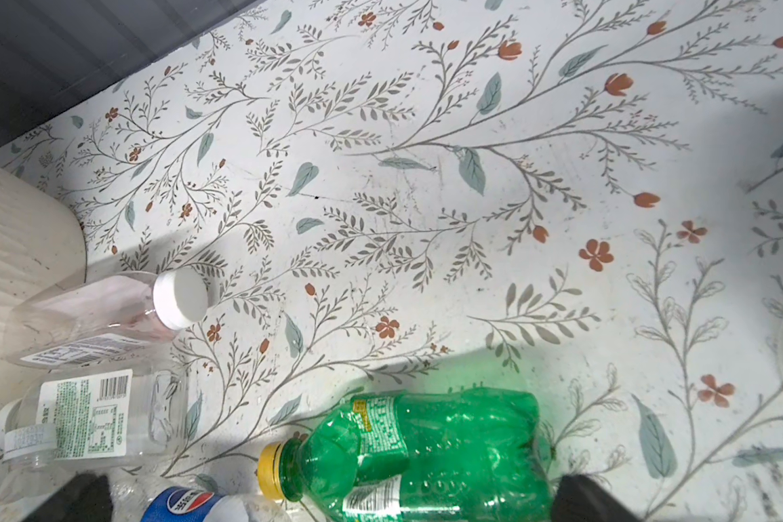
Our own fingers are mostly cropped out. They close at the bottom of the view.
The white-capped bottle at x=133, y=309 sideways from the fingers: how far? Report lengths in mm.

147 mm left

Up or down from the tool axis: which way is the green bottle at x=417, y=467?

down

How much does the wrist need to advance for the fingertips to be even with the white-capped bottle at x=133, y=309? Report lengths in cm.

approx. 20.6 cm

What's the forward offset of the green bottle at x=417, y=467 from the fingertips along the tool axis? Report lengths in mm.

approx. 90 mm

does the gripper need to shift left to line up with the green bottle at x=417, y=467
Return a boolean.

false

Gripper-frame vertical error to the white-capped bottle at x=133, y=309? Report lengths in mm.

97 mm down

